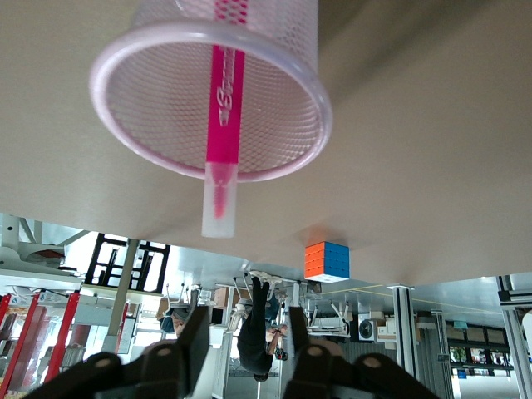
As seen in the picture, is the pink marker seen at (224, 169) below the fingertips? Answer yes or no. No.
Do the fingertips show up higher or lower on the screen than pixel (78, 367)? Higher.
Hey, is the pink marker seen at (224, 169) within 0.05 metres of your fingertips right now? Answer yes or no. No.
